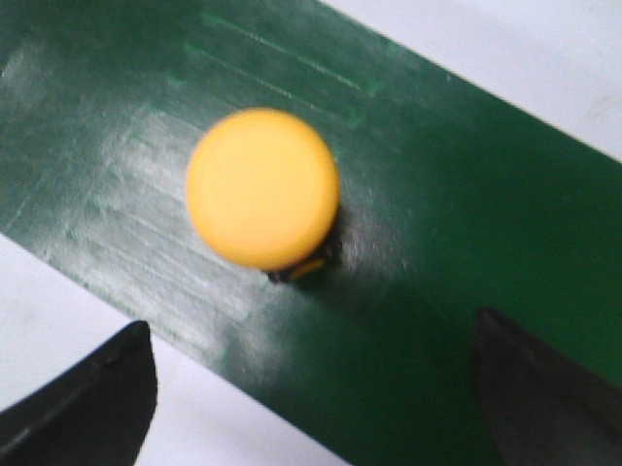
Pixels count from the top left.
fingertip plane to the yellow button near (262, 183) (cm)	1.5
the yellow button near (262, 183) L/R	left
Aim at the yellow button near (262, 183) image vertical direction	up
